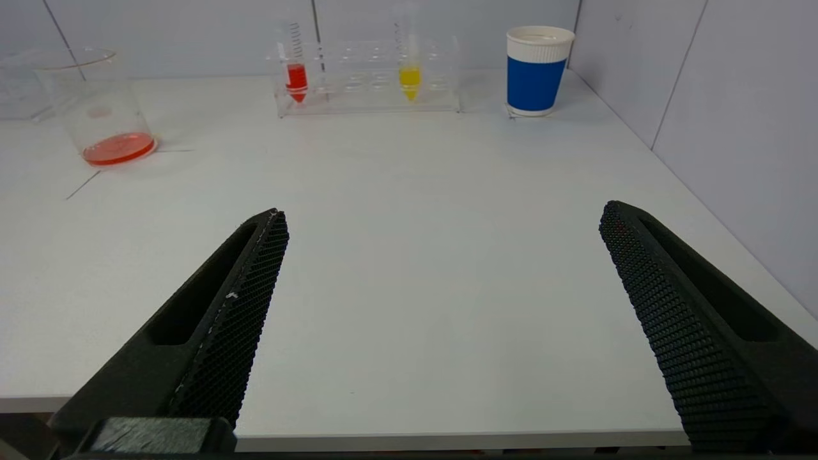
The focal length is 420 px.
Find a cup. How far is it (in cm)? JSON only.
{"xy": [535, 62], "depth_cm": 47.0}
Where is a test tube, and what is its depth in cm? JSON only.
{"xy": [410, 75], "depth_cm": 51.7}
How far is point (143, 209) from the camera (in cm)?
38.2
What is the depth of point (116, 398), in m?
0.066
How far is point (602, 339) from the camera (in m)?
0.257
